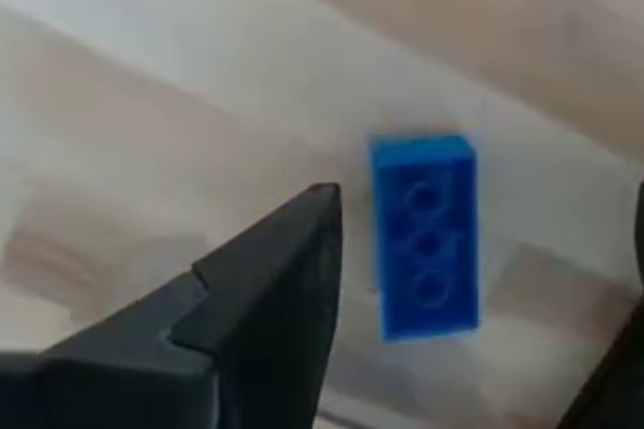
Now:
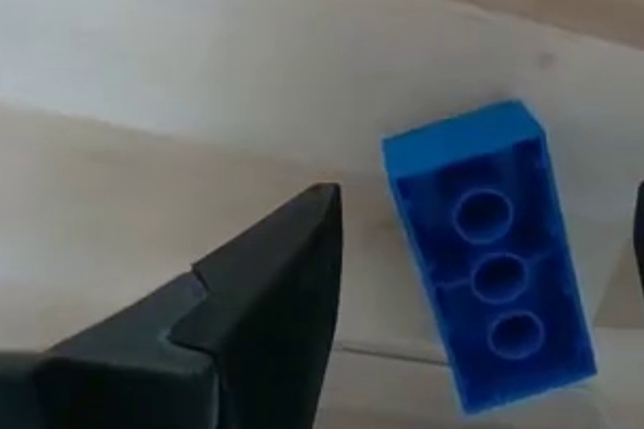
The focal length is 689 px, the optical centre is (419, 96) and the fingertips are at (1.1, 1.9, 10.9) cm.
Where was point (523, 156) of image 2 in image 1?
[458, 169]
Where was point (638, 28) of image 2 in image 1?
[547, 104]
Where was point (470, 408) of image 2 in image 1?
[388, 338]
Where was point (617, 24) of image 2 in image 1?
[534, 98]
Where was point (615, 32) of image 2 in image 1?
[531, 103]
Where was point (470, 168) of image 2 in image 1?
[423, 170]
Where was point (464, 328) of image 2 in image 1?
[396, 278]
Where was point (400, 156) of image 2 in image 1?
[381, 155]
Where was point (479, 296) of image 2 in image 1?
[412, 256]
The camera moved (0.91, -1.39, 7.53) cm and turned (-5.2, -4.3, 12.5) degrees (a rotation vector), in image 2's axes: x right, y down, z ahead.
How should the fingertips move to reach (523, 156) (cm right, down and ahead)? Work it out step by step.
Same point in image 1: (458, 169)
Lens distortion: small
Without the rotation = (458, 169) rotated by (5.2, 4.3, -12.5) degrees = (518, 91)
Disparity in y = 91 - 156 = -65 px
Pixels from centre = 91 - 96 = -5 px
Depth = (focal length * move down - pixels from centre * move ahead) / disparity = (689 * (-1.39) - (-5) * 7.53) / (-65) = (-957.71 - (-37.65)) / (-65) = -920.06 / (-65) = 14.2 cm
Right of the camera = (x - centre x) * depth / focal length = (523 - 419) * 14.2 / 689 = 2.1 cm
Down from the camera = (y - centre y) * depth / focal length = (156 - 96) * 14.2 / 689 = 1.2 cm
From the fingertips = (right, down, depth) - fingertips = (2.1, 1.2, 14.2) - (1.1, 1.9, 10.9) = (1.0, -0.7, 3.3) cm
Between the fingers? no
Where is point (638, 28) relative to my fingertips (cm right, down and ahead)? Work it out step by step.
Same point in image 1: (547, 104)
Lens distortion: small
Without the rotation = (547, 104) rotated by (5.2, 4.3, -12.5) degrees = (594, 7)
Disparity in x = 594 - 638 = -44 px
Pixels from centre = 594 - 419 = 175 px
Depth = (focal length * move right - pixels from centre * move ahead) / disparity = (689 * 0.91 - 175 * 7.53) / (-44) = (626.99 - 1317.75) / (-44) = -690.76 / (-44) = 15.7 cm
Right of the camera = (x - centre x) * depth / focal length = (638 - 419) * 15.7 / 689 = 5.0 cm
Down from the camera = (y - centre y) * depth / focal length = (28 - 96) * 15.7 / 689 = -1.5 cm
From the fingertips = (right, down, depth) - fingertips = (5.0, -1.5, 15.7) - (1.1, 1.9, 10.9) = (3.9, -3.4, 4.8) cm
Between the fingers? no
